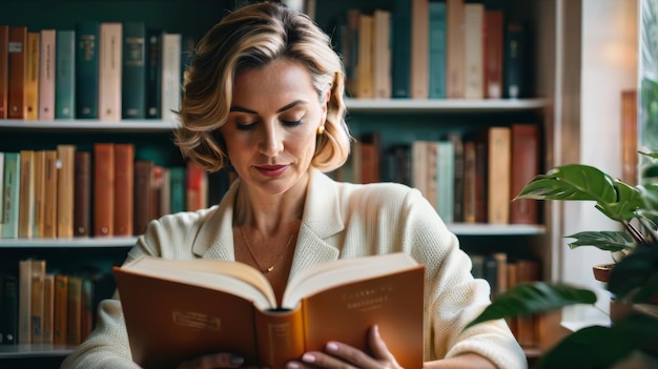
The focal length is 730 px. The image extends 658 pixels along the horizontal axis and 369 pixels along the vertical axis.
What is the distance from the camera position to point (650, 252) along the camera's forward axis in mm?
803

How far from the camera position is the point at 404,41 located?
2289 millimetres

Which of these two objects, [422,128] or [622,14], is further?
[422,128]

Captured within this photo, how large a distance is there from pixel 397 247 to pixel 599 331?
727 mm

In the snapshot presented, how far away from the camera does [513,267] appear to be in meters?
2.34

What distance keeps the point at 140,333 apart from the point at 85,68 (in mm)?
1326

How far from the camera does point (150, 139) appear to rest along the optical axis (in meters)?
2.49

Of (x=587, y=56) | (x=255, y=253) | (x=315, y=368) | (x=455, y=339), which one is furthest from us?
(x=587, y=56)

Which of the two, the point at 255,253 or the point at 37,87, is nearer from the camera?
the point at 255,253

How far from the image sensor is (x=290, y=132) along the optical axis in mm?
1385

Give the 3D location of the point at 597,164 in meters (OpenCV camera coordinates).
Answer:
(0.80, -0.06, 2.17)

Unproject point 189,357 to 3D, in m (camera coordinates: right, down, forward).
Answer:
(-0.20, 0.25, 1.07)

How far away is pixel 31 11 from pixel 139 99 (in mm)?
580

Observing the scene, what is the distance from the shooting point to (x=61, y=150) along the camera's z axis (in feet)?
7.25

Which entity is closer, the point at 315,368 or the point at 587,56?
the point at 315,368

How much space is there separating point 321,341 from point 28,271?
1.52 m

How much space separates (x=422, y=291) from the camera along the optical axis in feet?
3.30

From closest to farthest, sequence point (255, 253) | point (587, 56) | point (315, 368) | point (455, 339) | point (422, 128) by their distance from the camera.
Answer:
point (315, 368)
point (455, 339)
point (255, 253)
point (587, 56)
point (422, 128)

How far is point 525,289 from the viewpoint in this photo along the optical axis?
2.60ft

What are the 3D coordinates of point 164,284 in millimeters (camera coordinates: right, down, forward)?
(-227, 138, 1004)

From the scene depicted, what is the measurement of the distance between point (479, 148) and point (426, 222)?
37.9 inches

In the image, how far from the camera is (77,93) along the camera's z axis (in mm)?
2213

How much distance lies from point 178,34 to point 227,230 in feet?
3.67
